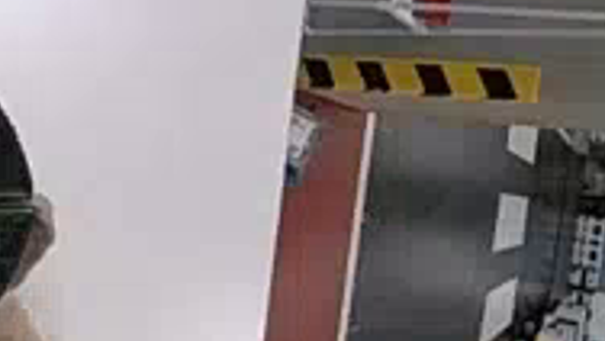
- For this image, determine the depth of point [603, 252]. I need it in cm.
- 1317.7 centimeters
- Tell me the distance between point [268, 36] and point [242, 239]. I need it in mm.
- 163 millimeters
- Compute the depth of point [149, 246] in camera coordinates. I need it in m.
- 0.448 meters
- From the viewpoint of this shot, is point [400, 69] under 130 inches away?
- Yes
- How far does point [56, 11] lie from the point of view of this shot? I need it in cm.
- 35.7 centimeters
